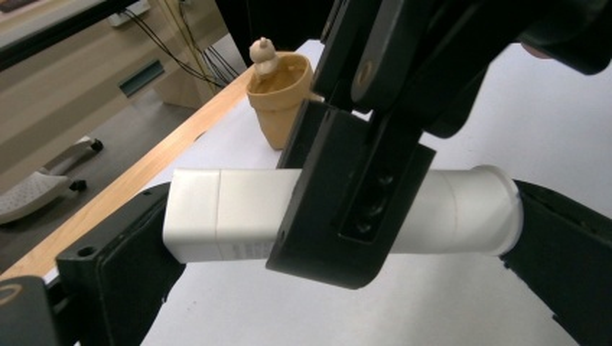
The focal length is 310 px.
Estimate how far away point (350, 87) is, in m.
0.104
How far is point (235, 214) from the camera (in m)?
0.072
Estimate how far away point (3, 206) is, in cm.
139.6
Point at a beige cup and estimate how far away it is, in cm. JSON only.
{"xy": [274, 101], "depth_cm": 29.6}
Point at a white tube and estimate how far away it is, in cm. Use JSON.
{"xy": [228, 205], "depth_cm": 7.3}
